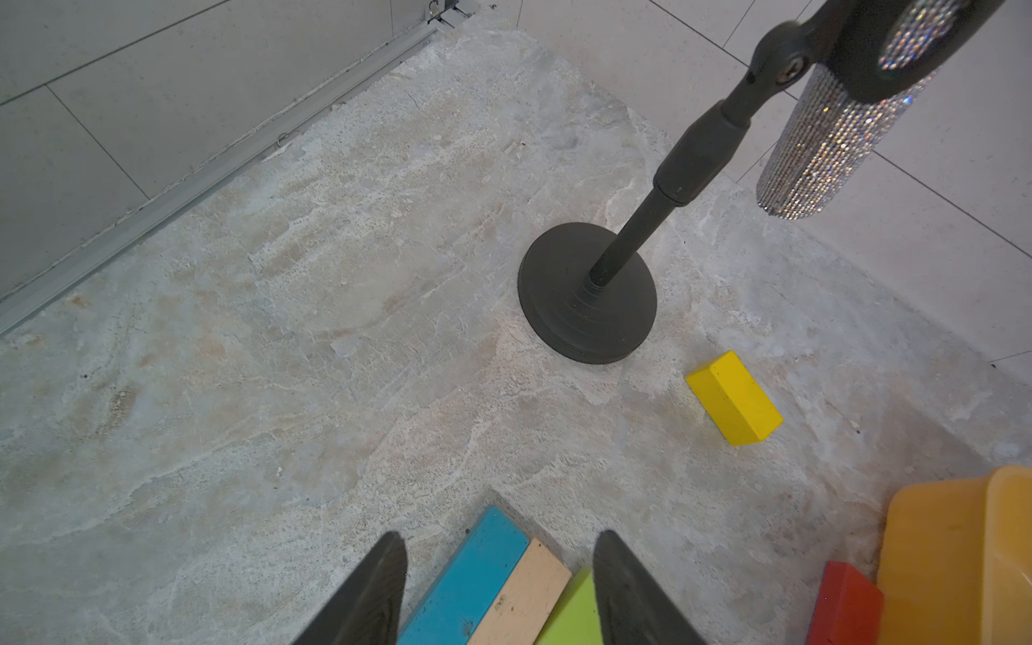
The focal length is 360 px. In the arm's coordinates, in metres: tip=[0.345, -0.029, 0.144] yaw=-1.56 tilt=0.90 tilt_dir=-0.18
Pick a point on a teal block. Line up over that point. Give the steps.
Teal block: pixel (453, 608)
Going straight down, the gripper lands at: (451, 520)
Offset right in the image: about 0.003 m
Offset up in the image: about -0.038 m
Image right, in the arm's axes = (cos(yaw), sin(yaw)) = (cos(-1.56), sin(-1.56)) = (0.011, -1.000)
Image up, in the arm's axes = (-sin(yaw), cos(yaw)) = (1.000, 0.011)
Move = offset right * image right + offset up * image up = 0.003 * (0.011, -1.000) + (-0.038) * (1.000, 0.011) = (-0.038, -0.003) m
New position = tip + move = (0.345, -0.029) + (-0.038, -0.003) = (0.307, -0.032) m
Distance to move = sqrt((-0.038)^2 + (-0.003)^2) = 0.038 m
Lined up before the move (within 0.02 m)? 0.038 >= 0.02, so no
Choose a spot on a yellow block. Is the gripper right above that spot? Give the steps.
Yellow block: pixel (743, 413)
Going straight down, the gripper lands at: (451, 520)
Offset right in the image: about 0.193 m
Offset up in the image: about 0.061 m
Image right, in the arm's axes = (cos(yaw), sin(yaw)) = (cos(-1.56), sin(-1.56)) = (0.011, -1.000)
Image up, in the arm's axes = (-sin(yaw), cos(yaw)) = (1.000, 0.011)
Move = offset right * image right + offset up * image up = 0.193 * (0.011, -1.000) + 0.061 * (1.000, 0.011) = (0.063, -0.192) m
New position = tip + move = (0.345, -0.029) + (0.063, -0.192) = (0.408, -0.221) m
Distance to move = sqrt(0.063^2 + (-0.192)^2) = 0.202 m
Lined up (within 0.02 m)? 0.202 >= 0.02, so no
